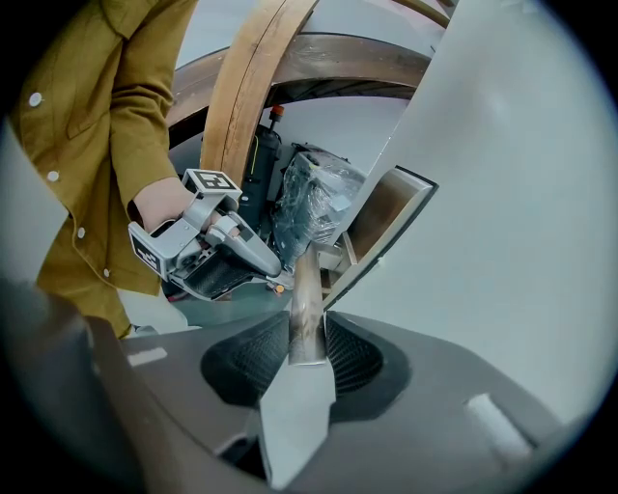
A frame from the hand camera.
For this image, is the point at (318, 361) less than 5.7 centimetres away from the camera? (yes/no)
no
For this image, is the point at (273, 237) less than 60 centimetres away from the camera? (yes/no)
no
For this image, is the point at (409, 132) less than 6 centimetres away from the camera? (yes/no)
no
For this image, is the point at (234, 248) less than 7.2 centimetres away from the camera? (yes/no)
no
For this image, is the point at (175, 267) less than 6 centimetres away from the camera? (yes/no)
no
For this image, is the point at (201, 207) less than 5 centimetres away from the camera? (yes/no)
no
